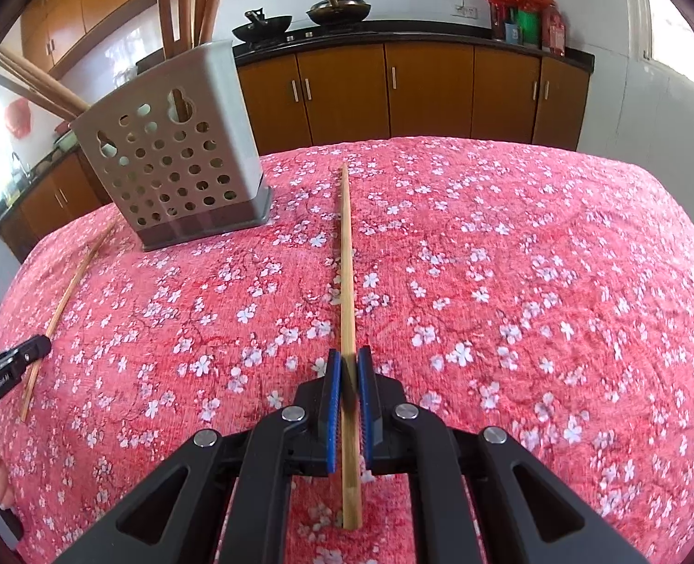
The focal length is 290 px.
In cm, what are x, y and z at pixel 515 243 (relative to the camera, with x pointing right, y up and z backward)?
(11.5, 2.7, -17.1)

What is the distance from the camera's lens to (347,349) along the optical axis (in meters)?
0.130

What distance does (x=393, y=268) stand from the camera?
0.551 feet

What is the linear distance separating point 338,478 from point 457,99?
1.477 meters

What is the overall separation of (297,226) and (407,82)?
1250 mm

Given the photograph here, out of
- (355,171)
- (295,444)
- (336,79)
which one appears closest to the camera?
(295,444)

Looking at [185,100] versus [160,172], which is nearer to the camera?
[185,100]

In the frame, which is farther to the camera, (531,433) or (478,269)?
(478,269)

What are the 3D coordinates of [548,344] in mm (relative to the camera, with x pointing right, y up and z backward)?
(104, -32, -119)

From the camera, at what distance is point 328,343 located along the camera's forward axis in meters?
0.139

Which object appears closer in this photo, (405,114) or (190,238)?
(190,238)

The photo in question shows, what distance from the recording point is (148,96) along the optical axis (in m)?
0.120

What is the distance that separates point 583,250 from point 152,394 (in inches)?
11.95

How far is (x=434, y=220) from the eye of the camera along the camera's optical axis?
0.635 ft

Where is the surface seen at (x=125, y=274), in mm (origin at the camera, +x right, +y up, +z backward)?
(-198, 8, -199)

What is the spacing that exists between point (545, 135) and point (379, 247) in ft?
5.469

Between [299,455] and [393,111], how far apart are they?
141.3cm

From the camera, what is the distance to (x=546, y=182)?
0.223 m

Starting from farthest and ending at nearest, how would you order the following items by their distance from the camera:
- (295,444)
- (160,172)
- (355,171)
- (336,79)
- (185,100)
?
(336,79)
(355,171)
(160,172)
(185,100)
(295,444)

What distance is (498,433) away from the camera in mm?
63

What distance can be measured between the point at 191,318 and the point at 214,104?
13.4cm

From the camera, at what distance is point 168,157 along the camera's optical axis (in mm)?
160

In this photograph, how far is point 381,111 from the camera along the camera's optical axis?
116.9 centimetres
